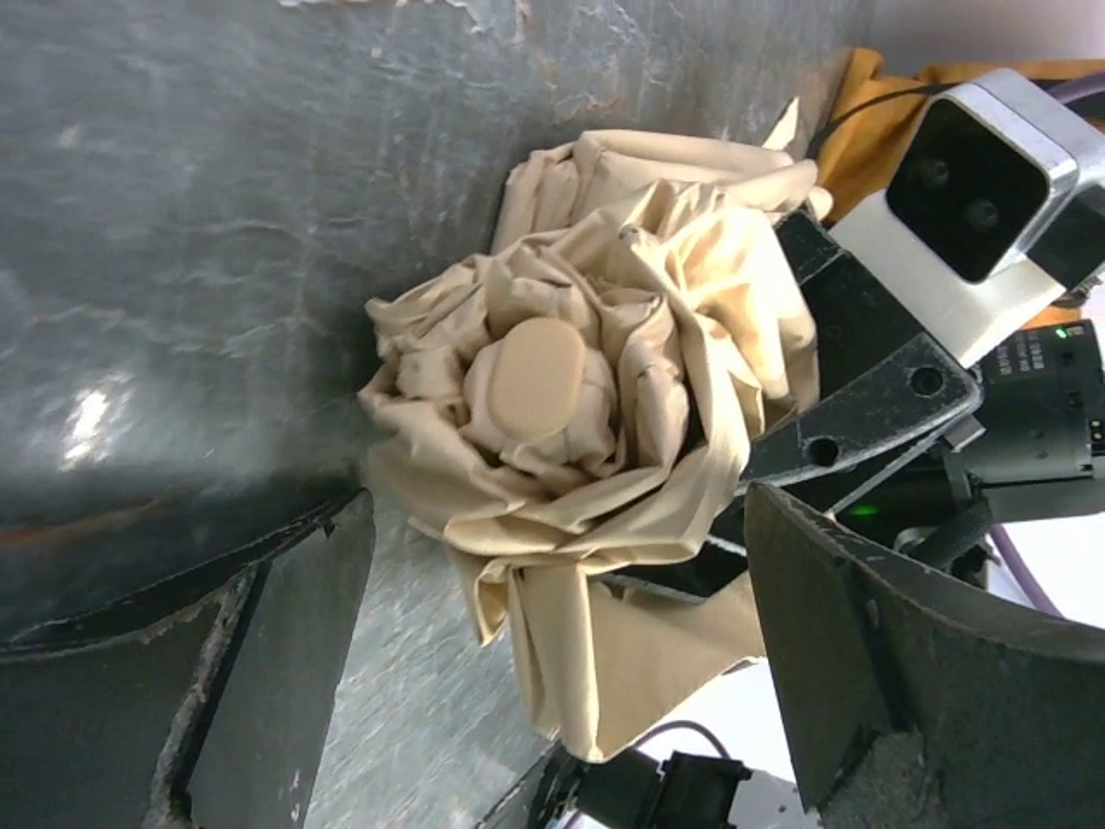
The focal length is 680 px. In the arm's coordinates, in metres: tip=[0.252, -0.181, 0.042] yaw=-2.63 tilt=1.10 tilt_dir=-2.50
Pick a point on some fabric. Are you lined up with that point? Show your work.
Fabric: pixel (639, 240)
Going straight down, the gripper lands at: (409, 448)
Offset right in the picture ≈ 0.023 m
Offset up in the picture ≈ 0.055 m
Picture right, in the arm's axes = (cos(yaw), sin(yaw)) = (cos(-2.63), sin(-2.63)) = (-0.872, -0.490)
Picture up, in the arm's axes = (-sin(yaw), cos(yaw)) = (0.490, -0.872)
Move = offset right · picture right + offset up · picture up = 0.023 · (-0.872, -0.490) + 0.055 · (0.490, -0.872) = (0.007, -0.059) m
Goal = tip + move = (0.252, -0.181) + (0.007, -0.059) = (0.259, -0.240) m
Distance to move = √(0.007² + (-0.059)²) = 0.059 m
Lined up (within 0.02 m)? 0.059 ≥ 0.02, so no
